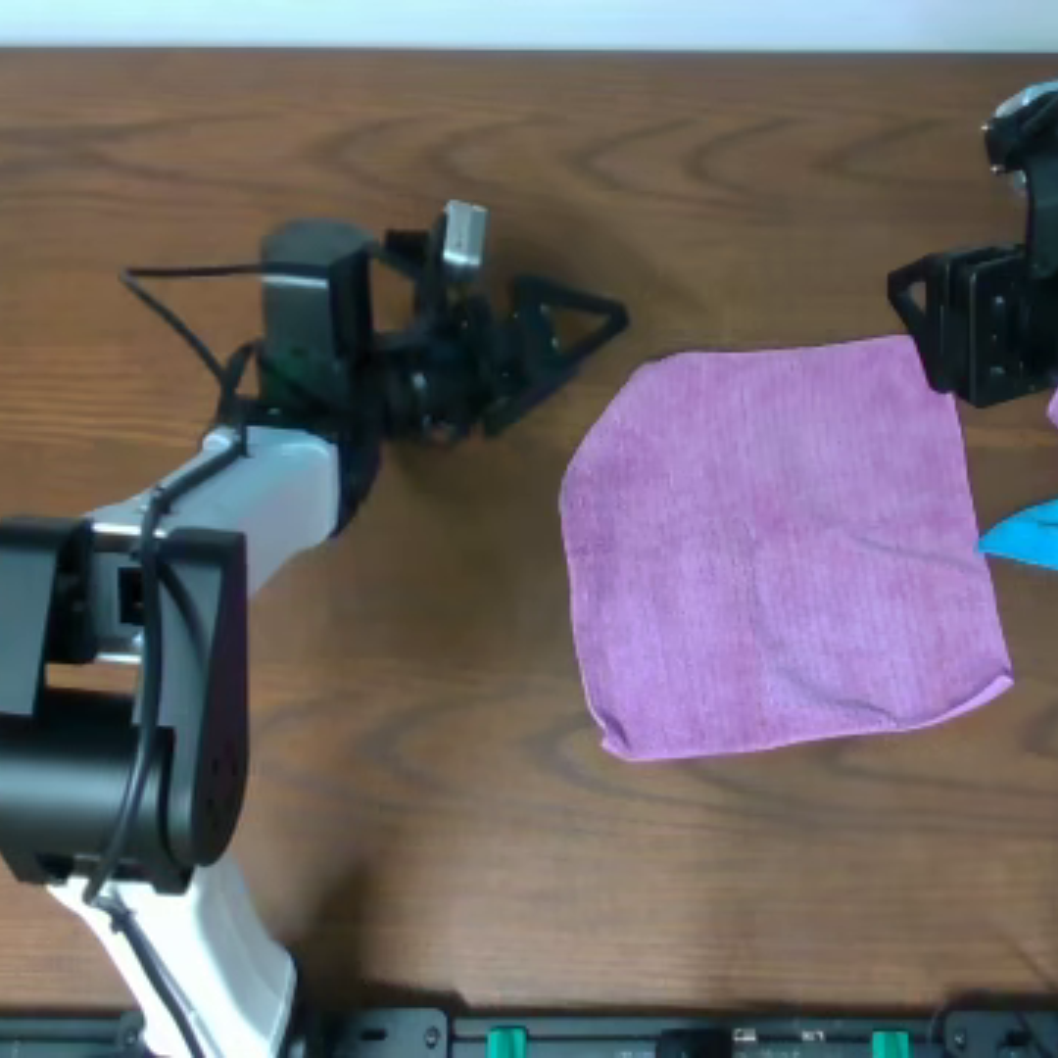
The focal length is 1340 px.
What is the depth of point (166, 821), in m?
0.483
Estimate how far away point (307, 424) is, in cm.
70.1
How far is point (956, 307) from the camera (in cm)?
59.7
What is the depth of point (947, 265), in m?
0.587
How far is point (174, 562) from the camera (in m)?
0.496
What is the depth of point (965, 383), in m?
0.594
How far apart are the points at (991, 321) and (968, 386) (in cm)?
3.0
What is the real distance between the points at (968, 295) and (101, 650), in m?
0.386
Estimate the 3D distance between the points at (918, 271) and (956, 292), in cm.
4.4
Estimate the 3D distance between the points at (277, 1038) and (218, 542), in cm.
30.4
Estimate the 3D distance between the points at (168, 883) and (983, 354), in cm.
39.7
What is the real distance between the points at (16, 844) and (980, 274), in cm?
44.2
